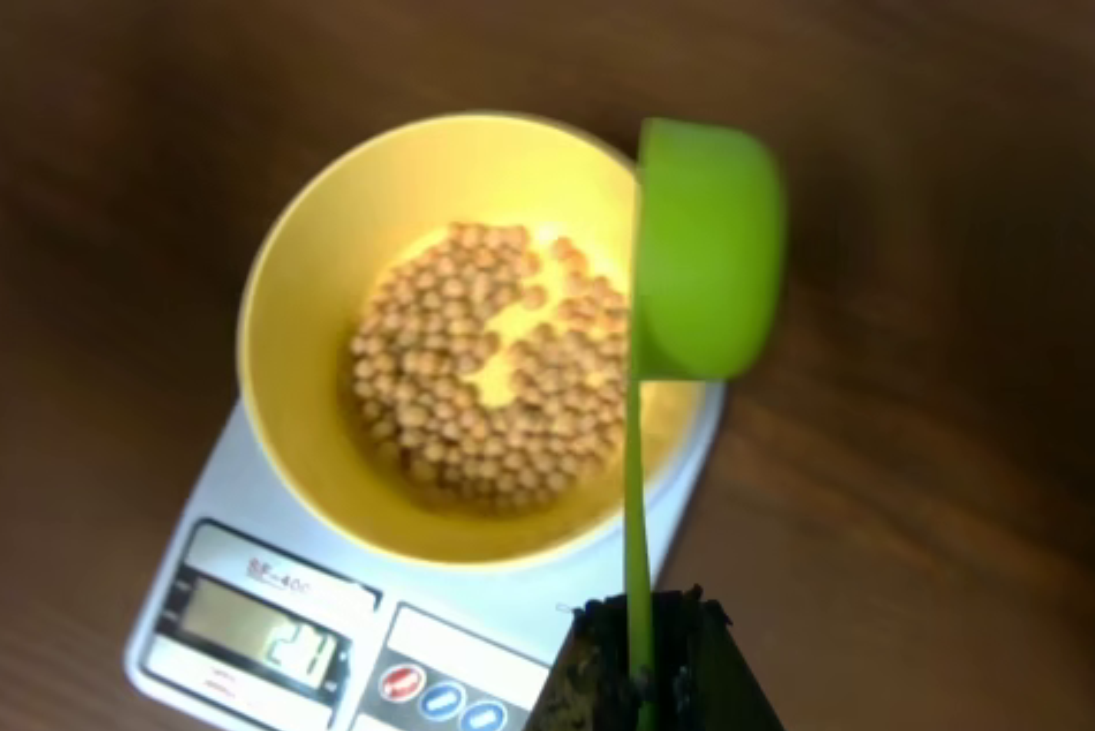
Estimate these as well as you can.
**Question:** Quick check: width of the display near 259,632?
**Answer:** My estimate is 1.9cm.

